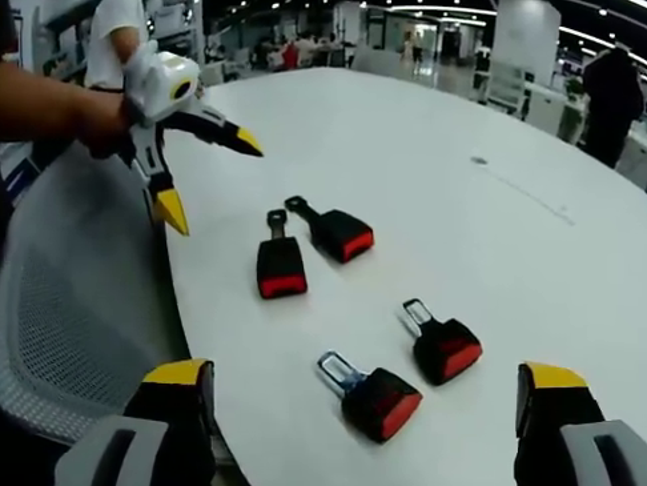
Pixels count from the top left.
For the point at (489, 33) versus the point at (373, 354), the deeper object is the point at (489, 33).
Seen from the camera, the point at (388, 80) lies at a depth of 131.8 cm.
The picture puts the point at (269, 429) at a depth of 19.5 cm.
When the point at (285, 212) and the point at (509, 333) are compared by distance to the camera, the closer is the point at (509, 333).
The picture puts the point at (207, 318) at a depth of 27.8 cm.
